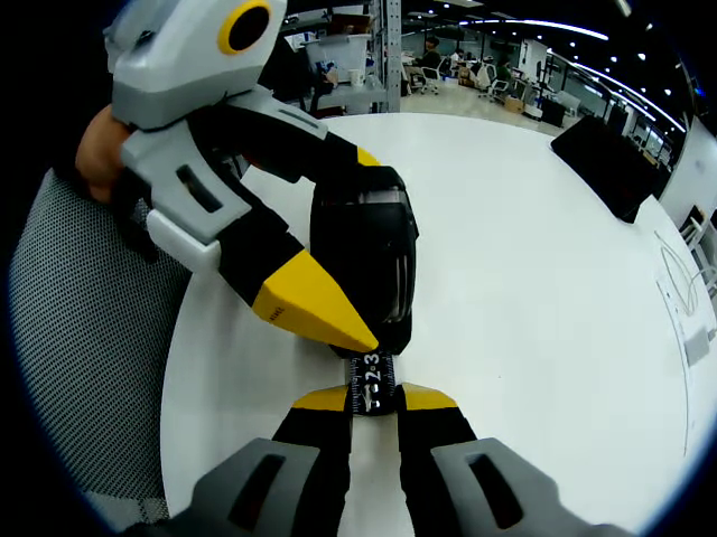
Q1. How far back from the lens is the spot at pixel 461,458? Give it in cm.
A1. 5 centimetres

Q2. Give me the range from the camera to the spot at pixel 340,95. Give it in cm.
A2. 70 centimetres

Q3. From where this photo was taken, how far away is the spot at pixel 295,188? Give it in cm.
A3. 24 centimetres

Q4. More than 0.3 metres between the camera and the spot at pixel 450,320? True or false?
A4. false

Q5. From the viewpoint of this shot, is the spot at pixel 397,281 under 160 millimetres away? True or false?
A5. true

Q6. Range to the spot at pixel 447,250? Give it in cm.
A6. 18 centimetres

